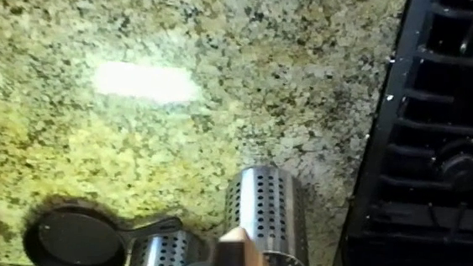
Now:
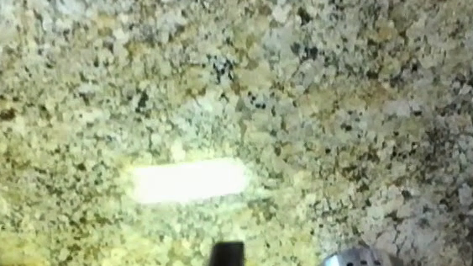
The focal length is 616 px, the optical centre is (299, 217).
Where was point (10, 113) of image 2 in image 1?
[19, 9]
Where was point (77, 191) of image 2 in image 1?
[60, 79]
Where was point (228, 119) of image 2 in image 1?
[188, 50]
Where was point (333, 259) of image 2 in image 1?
[248, 171]
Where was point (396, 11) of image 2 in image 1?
[326, 1]
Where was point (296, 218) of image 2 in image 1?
[227, 134]
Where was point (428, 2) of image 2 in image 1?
[349, 0]
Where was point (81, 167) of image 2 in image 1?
[67, 62]
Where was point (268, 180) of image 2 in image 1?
[210, 102]
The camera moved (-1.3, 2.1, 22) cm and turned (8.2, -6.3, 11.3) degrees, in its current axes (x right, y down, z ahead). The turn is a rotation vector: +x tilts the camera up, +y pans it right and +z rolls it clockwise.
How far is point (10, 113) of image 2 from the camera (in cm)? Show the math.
Match in image 1: (19, 9)
Lens distortion: small
Without the rotation = (19, 9) rotated by (-8.2, 6.3, -11.3) degrees = (80, 157)
Shift in x = 80 - 10 = 70 px
Pixels from centre = 80 - 299 = -219 px
Depth = (focal length × move right - pixels from centre × move ahead) / shift = (616 × (-1.3) - (-219) × 22) / 70 = (-800.8 - (-4818)) / 70 = 4017.2 / 70 = 57.4 cm
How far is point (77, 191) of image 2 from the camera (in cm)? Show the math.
Match in image 1: (60, 79)
Lens distortion: small
Without the rotation = (60, 79) rotated by (-8.2, 6.3, -11.3) degrees = (125, 212)
Shift in x = 125 - 77 = 48 px
Pixels from centre = 125 - 299 = -174 px
Depth = (focal length × move right - pixels from centre × move ahead) / shift = (616 × (-1.3) - (-174) × 22) / 48 = (-800.8 - (-3828)) / 48 = 3027.2 / 48 = 63.1 cm
